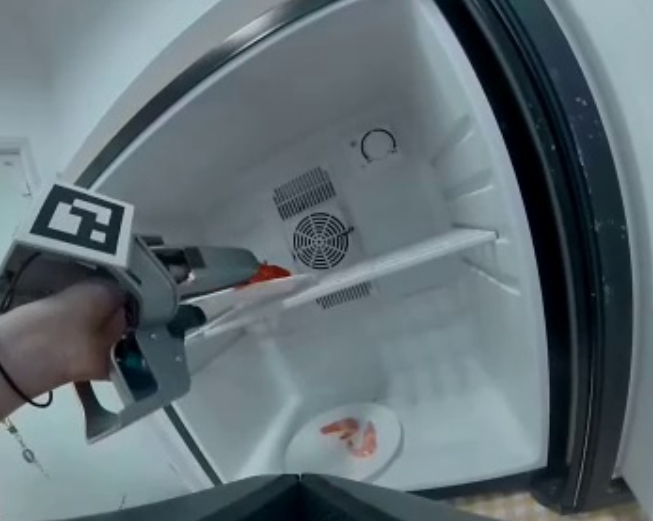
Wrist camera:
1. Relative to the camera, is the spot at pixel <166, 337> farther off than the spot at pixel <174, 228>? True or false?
false
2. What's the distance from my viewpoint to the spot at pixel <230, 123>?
27.2 cm
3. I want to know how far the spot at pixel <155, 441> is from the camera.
115.1 cm
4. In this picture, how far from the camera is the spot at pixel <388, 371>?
41.9 cm
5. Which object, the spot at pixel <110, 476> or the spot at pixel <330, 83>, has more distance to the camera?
the spot at pixel <110, 476>
